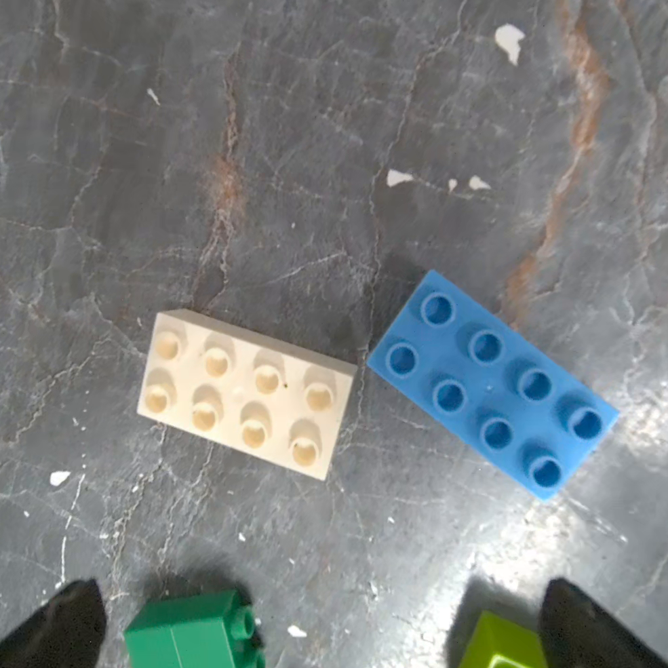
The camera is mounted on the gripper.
Query: Is it wrong to say the white eight-stud brick at pixel x=248, y=393 isn't to the left of the blue eight-stud brick at pixel x=489, y=383?
1) no 2) yes
Result: 2)
Query: Suppose the blue eight-stud brick at pixel x=489, y=383 stays put and the white eight-stud brick at pixel x=248, y=393 gets nudged away from it. Seen from the camera, does the white eight-stud brick at pixel x=248, y=393 slide right or left?
1) left 2) right
Result: 1)
Query: After rotating the image 180 degrees, would the blue eight-stud brick at pixel x=489, y=383 be shown higher than the dark green brick at pixel x=194, y=654?
1) yes 2) no
Result: 2)
Query: Which of the white eight-stud brick at pixel x=248, y=393 or the dark green brick at pixel x=194, y=654 would a wiper moving downward from the image's top border reach sooner?
1) the white eight-stud brick 2) the dark green brick
Result: 1)
